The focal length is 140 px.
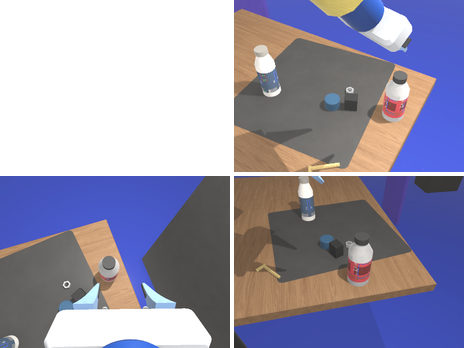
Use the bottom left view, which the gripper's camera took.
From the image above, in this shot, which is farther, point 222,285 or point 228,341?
point 228,341

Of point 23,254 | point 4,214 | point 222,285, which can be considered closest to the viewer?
point 23,254

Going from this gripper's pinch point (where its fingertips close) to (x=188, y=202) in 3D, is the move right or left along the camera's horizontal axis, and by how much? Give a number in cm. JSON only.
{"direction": "right", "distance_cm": 29.6}

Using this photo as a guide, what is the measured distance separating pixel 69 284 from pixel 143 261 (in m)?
1.02

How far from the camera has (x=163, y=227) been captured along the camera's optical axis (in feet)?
4.86

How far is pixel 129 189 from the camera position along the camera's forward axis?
5.246ft

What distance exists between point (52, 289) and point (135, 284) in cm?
97.4

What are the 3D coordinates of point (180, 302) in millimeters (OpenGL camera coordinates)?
(429, -265, -904)

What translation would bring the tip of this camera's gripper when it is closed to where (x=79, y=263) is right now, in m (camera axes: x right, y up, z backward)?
(-0.119, 0.025, -0.255)

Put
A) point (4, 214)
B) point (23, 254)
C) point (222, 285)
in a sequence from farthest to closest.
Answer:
point (4, 214), point (222, 285), point (23, 254)

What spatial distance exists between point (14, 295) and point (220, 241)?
0.69m

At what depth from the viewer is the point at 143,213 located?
1516 millimetres

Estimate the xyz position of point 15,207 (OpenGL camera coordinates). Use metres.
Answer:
(-1.046, 0.575, -1.469)

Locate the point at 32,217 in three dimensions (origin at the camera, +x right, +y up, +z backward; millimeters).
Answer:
(-860, 461, -1444)

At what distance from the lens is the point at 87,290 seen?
1.353 feet

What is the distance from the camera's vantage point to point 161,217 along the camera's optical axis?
1.51 meters

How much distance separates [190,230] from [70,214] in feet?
4.06

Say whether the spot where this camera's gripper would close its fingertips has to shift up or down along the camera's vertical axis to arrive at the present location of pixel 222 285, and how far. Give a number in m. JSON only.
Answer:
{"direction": "down", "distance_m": 0.065}

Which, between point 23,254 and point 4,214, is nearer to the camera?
point 23,254

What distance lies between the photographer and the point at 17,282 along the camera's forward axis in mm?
409

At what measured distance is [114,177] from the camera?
163.7 centimetres

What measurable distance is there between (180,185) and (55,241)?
176.2 centimetres

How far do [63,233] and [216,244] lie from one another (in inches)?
21.54

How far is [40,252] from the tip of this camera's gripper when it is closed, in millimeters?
359

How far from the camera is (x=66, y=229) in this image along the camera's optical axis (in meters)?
1.43

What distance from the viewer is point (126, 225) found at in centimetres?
146.8

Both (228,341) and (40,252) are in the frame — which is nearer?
(40,252)
